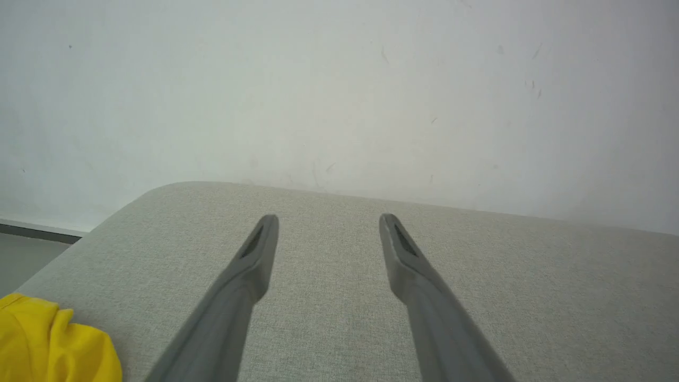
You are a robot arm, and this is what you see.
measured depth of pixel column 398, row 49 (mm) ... 469
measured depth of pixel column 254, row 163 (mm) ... 621
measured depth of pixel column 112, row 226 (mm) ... 362
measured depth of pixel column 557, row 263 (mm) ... 336
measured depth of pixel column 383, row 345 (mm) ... 225
